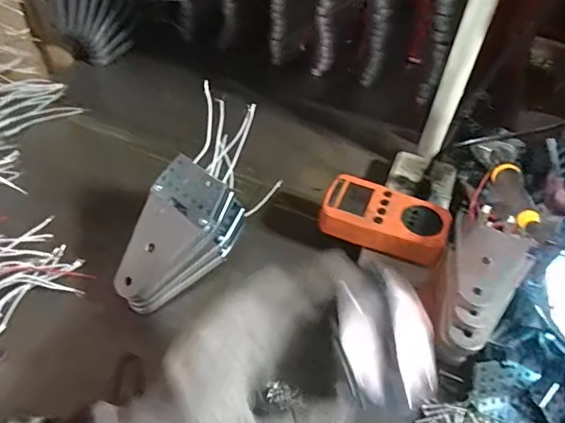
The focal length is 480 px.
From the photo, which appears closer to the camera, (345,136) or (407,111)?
(345,136)

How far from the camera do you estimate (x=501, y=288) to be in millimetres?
404

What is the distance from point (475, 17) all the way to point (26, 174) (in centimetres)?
53.1

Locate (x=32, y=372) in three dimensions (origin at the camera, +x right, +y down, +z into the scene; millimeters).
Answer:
(-220, 142, 423)

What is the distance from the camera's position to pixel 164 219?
1.429 ft

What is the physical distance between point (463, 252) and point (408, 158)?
199mm

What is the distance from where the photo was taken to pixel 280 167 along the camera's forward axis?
1.999 ft

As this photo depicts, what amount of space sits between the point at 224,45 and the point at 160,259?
1.592 feet

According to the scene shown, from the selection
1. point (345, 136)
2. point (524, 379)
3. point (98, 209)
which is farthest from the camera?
point (345, 136)

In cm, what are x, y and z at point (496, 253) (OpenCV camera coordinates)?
(19.4, 3.8, 42.7)

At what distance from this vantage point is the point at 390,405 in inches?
9.43

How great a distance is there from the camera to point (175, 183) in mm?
440

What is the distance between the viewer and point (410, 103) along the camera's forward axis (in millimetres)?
842

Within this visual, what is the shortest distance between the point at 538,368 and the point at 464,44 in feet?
1.057

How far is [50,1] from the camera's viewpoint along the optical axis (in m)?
0.628

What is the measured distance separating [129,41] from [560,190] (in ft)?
2.182

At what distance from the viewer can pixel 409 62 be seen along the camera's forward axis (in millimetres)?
817

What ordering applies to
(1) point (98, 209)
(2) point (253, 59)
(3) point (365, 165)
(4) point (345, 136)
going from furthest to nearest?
(2) point (253, 59) → (4) point (345, 136) → (3) point (365, 165) → (1) point (98, 209)

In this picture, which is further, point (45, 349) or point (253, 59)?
point (253, 59)

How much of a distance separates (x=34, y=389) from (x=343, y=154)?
445 millimetres

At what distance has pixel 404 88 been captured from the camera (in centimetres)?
83.4

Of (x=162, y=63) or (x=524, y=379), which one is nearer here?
(x=524, y=379)

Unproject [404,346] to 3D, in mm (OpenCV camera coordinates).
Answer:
(66, 74, 258)
